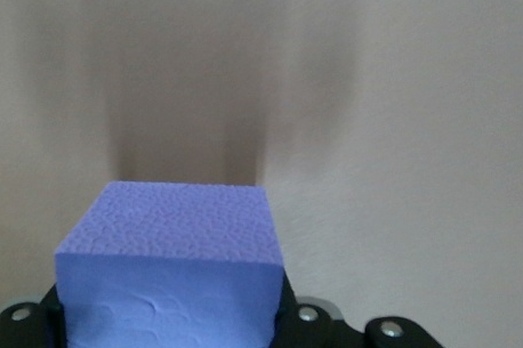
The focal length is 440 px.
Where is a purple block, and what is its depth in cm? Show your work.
Position in the image: (170, 267)
Endpoints: (57, 285), (281, 285)
Size in the image = 281 - 57 = 224 px
Actual size: about 5.9 cm
Depth = focal length * actual size / size in the image = 440 * 5.9 / 224 = 11.6 cm
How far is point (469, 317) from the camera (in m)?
0.201
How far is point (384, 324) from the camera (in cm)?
10.7
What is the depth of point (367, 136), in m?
0.190
